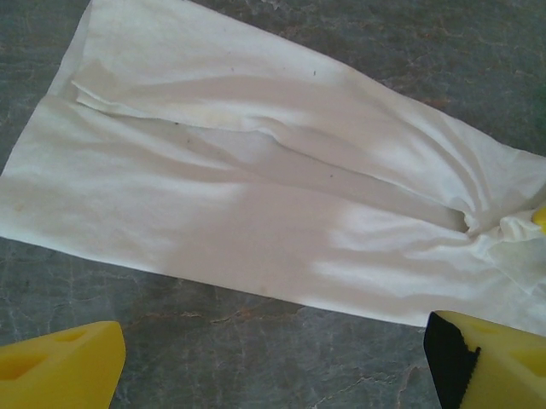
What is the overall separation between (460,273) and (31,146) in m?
0.400

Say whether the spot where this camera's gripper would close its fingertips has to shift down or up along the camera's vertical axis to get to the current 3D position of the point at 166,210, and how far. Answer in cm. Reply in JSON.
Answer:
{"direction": "up", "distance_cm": 3.1}

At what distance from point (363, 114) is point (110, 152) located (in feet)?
0.788

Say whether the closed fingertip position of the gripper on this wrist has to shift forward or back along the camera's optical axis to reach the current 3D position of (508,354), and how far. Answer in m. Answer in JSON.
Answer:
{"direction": "back", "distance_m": 0.027}

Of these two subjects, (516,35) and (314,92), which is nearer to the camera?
(314,92)

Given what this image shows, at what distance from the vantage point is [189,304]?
258 mm

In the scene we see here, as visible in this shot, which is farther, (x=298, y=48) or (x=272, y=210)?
(x=298, y=48)

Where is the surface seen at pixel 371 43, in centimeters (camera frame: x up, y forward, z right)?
(17.9, 36.8, 11.3)

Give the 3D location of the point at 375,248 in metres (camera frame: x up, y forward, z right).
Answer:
(-0.041, 0.315, 0.101)

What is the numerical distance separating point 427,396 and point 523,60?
1.449 feet

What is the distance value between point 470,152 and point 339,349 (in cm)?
26.0

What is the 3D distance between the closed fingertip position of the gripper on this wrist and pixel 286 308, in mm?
195

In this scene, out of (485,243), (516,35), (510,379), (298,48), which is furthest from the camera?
(516,35)

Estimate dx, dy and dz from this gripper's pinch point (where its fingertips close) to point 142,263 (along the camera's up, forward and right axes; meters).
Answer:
(-0.009, 0.158, -0.096)

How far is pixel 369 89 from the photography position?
34.6cm

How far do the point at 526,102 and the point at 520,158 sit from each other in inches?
3.54

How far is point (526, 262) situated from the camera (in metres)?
0.372

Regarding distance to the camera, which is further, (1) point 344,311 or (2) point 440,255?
(2) point 440,255

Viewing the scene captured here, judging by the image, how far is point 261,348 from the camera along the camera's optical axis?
0.269m

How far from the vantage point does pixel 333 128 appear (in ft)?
1.074

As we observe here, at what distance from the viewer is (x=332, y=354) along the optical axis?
28.6 cm

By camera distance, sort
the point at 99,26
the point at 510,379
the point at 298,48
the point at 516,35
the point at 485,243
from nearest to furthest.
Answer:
the point at 510,379
the point at 99,26
the point at 298,48
the point at 485,243
the point at 516,35

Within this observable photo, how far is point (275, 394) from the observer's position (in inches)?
10.44

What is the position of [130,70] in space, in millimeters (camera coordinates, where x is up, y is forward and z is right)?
(113, 278, -115)

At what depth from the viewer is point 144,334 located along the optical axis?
0.244m

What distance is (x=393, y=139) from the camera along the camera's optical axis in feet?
1.137

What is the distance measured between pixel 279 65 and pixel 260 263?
190 millimetres
